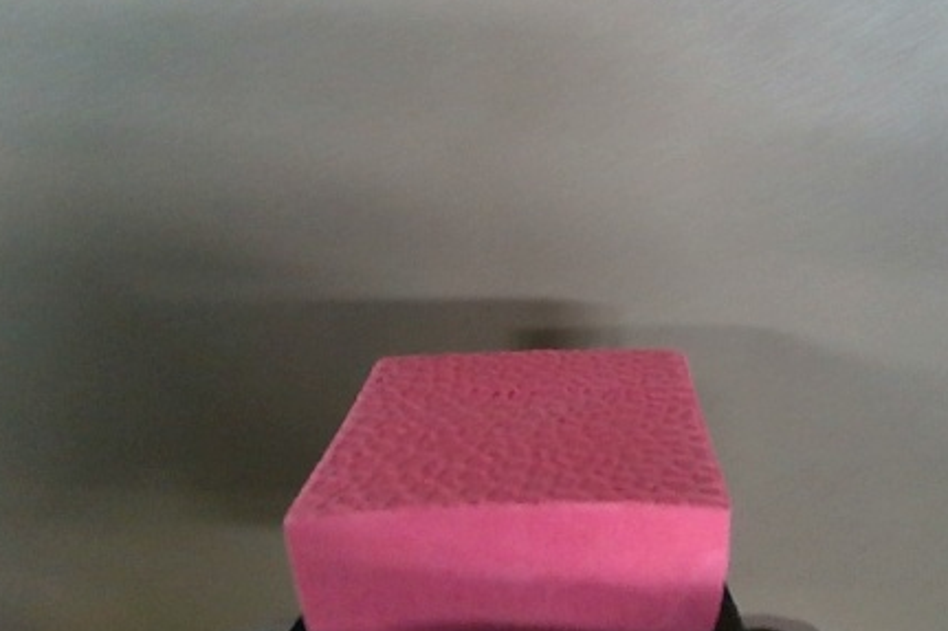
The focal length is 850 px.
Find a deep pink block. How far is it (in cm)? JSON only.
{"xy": [506, 530], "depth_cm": 10.8}
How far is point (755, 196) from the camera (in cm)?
20.1
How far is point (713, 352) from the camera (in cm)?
21.1
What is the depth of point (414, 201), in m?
0.202
